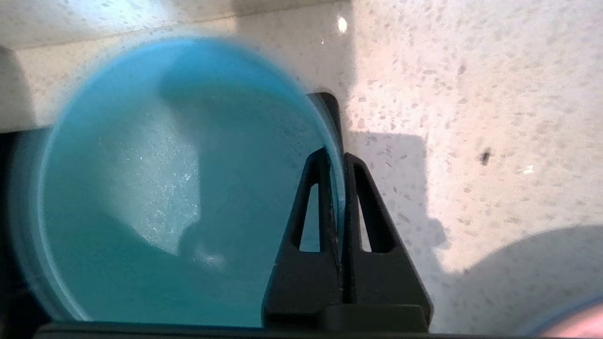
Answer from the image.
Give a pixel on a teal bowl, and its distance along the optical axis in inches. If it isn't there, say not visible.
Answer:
(179, 188), 6.9 in
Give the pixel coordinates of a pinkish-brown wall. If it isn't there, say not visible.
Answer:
not visible
